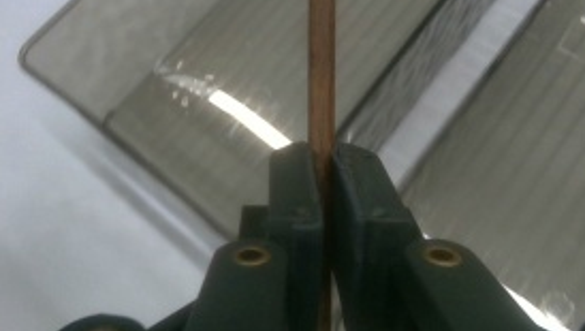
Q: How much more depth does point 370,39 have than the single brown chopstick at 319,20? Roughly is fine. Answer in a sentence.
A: Relative to the camera, point 370,39 is deeper than the single brown chopstick at 319,20 by 192 mm.
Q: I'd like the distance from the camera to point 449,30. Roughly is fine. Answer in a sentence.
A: Point 449,30 appears at a camera distance of 229 mm.
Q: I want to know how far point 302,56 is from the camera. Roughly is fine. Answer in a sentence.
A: Measured from the camera, point 302,56 is 283 mm away.
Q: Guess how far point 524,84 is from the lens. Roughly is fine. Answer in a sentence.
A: The photo places point 524,84 at a depth of 254 mm.
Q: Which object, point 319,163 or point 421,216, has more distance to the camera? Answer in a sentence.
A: Between point 319,163 and point 421,216, the more distant from the lens is point 421,216.
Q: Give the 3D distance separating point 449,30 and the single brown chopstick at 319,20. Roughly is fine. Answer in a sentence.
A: Taking depth into account, point 449,30 and the single brown chopstick at 319,20 are 162 mm apart.
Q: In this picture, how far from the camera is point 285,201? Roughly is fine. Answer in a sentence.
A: From the viewpoint of this photo, point 285,201 is 80 mm away.
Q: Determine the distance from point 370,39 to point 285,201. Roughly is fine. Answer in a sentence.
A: A string stretched from point 370,39 to point 285,201 would measure 223 mm.
